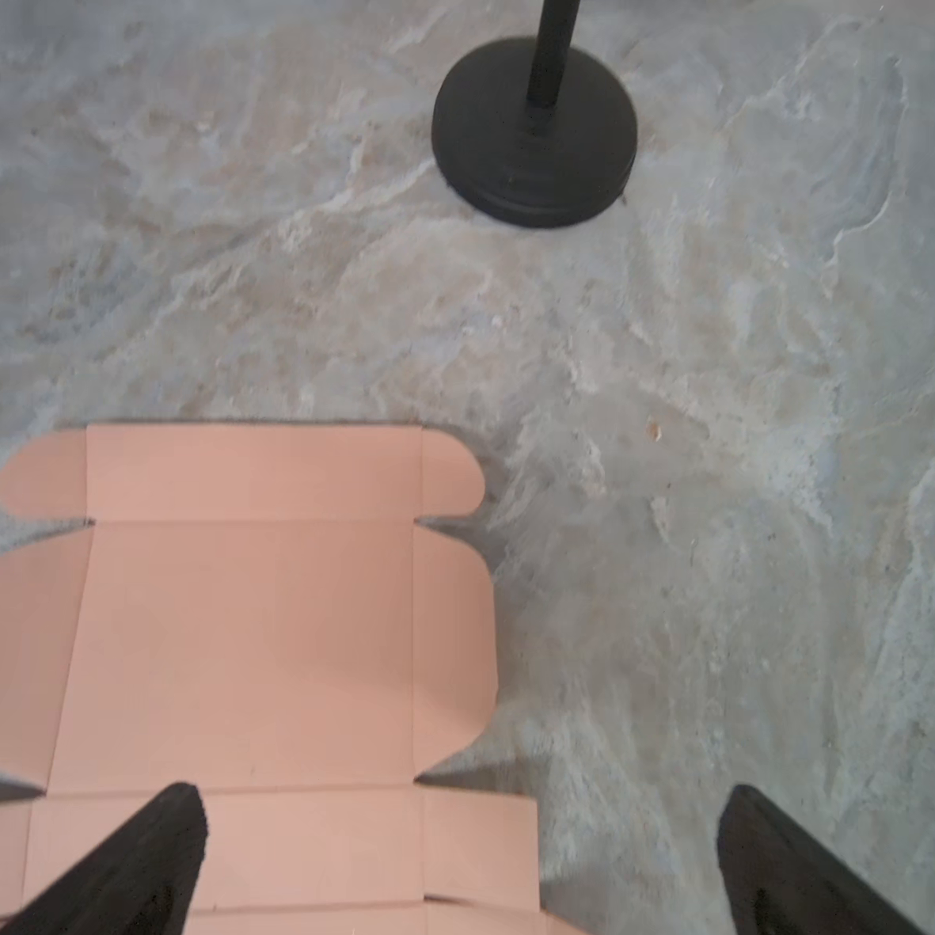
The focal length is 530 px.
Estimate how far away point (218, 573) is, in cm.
23.2
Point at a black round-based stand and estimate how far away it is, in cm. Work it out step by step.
Pixel: (531, 131)
Endpoints: (487, 43), (580, 222)
Span in the image = sqrt((580 - 487)^2 + (222 - 43)^2) = 202 px
Real span: about 11.2 cm
Depth = focal length * real span / span in the image = 530 * 11.2 / 202 = 29.4 cm
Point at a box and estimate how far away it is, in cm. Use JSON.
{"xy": [245, 642], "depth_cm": 22.5}
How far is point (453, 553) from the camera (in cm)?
24.1
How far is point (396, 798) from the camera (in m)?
0.21
